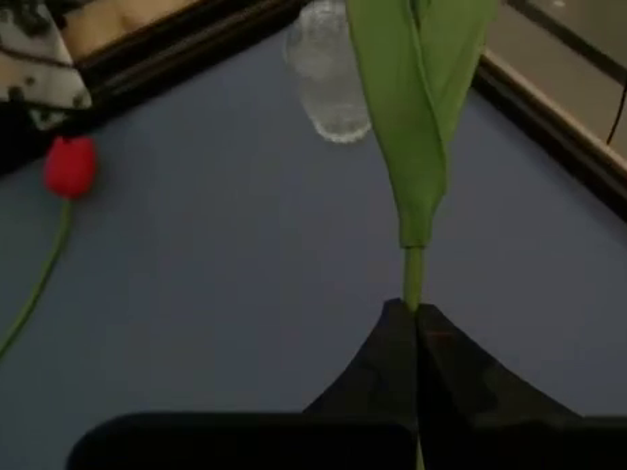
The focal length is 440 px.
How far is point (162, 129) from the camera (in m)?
0.391
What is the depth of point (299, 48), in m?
0.317
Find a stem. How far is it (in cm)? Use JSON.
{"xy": [414, 257], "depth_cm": 10.5}
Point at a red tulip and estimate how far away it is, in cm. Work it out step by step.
Location: (70, 170)
Endpoints: (70, 140), (70, 197)
Apparent span = 197 - 140 = 57 px
Real span ≈ 4.4 cm
Depth = focal length · real span / apparent span = 440 · 4.4 / 57 = 34.0 cm
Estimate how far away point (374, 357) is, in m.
0.075
